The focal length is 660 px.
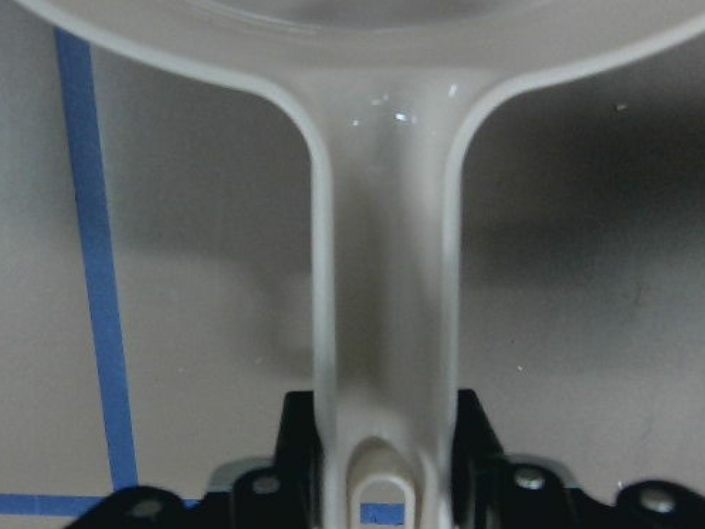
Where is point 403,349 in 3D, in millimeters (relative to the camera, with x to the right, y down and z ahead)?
(12, 20, 159)

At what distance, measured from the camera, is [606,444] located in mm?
239

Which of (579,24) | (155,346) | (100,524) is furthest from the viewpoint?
(155,346)

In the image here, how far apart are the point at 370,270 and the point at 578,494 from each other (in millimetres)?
69

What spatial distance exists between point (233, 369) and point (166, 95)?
9.3 cm

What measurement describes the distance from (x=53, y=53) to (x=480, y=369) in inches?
6.57

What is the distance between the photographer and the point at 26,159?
20.0cm

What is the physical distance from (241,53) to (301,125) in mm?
31

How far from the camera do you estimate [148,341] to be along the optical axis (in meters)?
0.222

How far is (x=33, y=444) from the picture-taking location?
0.236 meters

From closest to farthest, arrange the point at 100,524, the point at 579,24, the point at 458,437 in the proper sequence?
1. the point at 100,524
2. the point at 458,437
3. the point at 579,24

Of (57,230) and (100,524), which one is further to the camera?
(57,230)

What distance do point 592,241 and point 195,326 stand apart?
0.132m

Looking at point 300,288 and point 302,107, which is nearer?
point 302,107

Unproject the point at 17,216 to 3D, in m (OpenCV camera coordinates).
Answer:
(-0.106, -0.015, 0.206)

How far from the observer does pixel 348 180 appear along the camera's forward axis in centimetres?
15.7

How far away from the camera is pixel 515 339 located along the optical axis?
0.224 m

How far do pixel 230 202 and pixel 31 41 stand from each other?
0.238ft

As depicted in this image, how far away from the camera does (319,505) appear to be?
14.2cm

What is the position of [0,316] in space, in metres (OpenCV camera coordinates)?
(-0.118, 0.018, 0.218)

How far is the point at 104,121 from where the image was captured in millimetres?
196

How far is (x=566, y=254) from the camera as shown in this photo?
0.700ft
